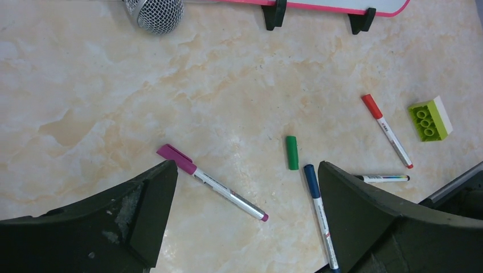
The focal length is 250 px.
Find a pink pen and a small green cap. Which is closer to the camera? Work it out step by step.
Pink pen: pixel (168, 152), depth ≈ 24.1 cm
Small green cap: pixel (292, 153), depth ≈ 29.8 cm
Depths: 24.1 < 29.8
Closer: pink pen
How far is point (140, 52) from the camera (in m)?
0.25
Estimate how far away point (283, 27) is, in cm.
32.1
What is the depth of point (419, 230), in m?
0.06
